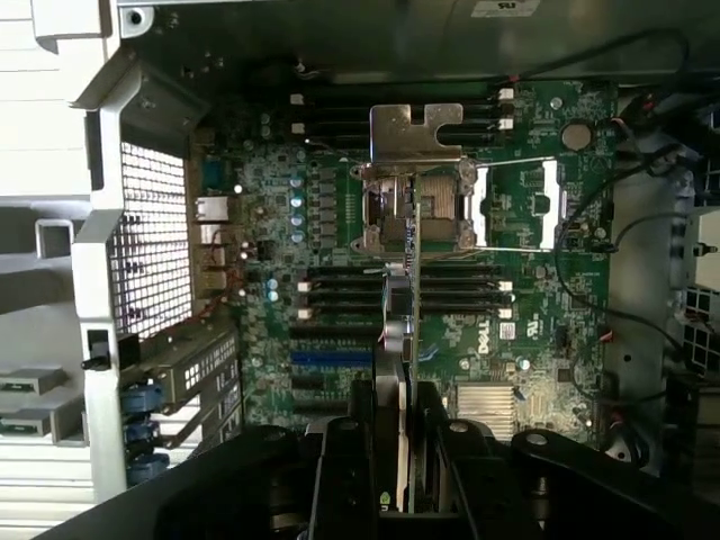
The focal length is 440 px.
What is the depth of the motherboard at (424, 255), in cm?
32.4
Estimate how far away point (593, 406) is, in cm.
33.9
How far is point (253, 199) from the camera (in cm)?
34.0
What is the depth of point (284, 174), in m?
0.336
